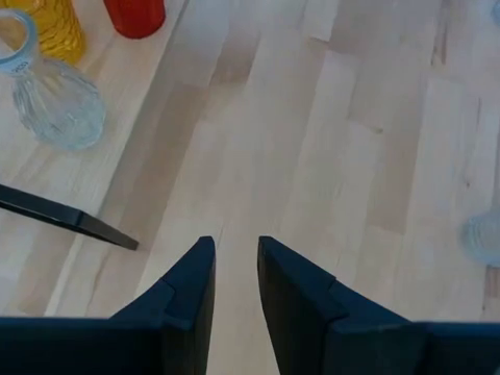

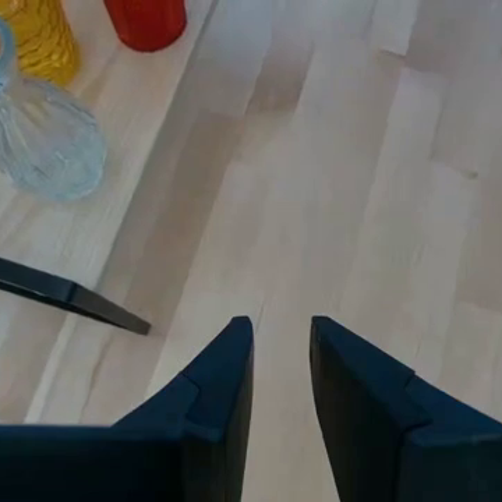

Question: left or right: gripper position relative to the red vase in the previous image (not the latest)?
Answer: right

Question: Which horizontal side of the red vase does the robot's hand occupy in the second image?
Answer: right

